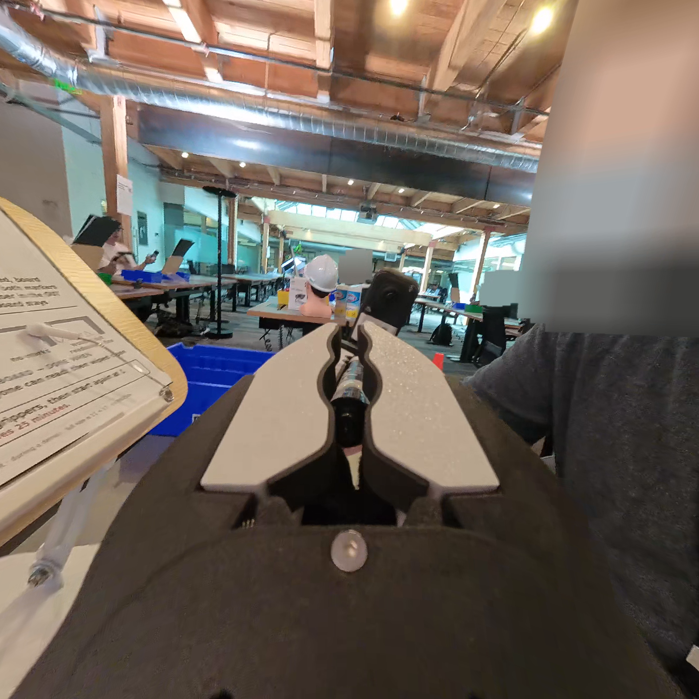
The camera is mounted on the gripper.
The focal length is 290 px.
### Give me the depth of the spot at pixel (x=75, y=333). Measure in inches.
8.4 inches.

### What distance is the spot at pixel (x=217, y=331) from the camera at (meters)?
3.937 meters.

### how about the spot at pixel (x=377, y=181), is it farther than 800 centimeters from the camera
Nope.

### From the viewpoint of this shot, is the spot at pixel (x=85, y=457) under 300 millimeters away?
Yep.

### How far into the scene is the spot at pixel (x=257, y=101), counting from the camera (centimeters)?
315.5 centimeters.

